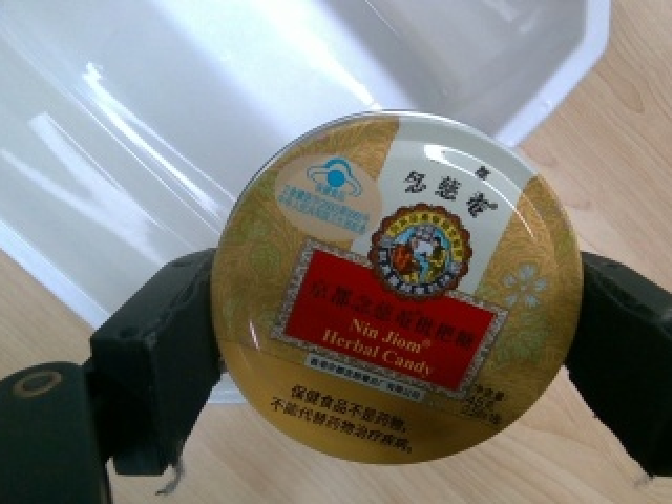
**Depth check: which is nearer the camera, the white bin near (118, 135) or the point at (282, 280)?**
Measured from the camera, the closer of the white bin near (118, 135) and the point at (282, 280) is the point at (282, 280).

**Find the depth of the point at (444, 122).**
In camera coordinates, the point at (444, 122) has a depth of 6.6 cm.

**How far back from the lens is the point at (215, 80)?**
Relative to the camera, the point at (215, 80) sits at a depth of 24.8 cm.

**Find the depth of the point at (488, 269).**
The point at (488, 269) sits 7.2 cm from the camera.

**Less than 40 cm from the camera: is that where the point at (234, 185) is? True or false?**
True.

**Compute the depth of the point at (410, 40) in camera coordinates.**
The point at (410, 40) appears at a camera distance of 24.5 cm.

